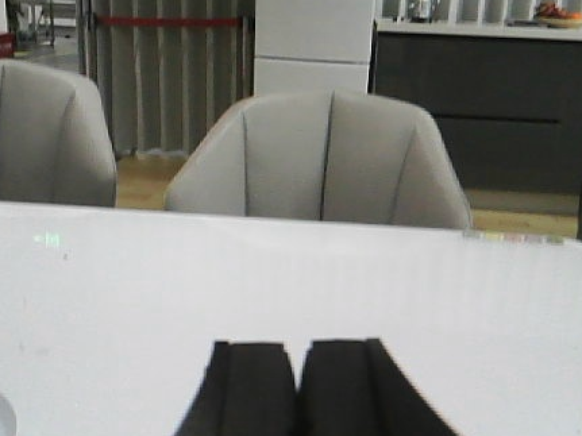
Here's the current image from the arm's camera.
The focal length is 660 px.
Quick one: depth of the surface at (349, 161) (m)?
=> 1.079m
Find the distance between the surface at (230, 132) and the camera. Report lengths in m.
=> 1.078m
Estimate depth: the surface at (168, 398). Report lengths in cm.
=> 53.2cm
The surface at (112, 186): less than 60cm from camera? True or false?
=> false
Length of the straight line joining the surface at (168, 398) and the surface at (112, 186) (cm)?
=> 66.6cm
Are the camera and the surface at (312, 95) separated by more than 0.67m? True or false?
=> true
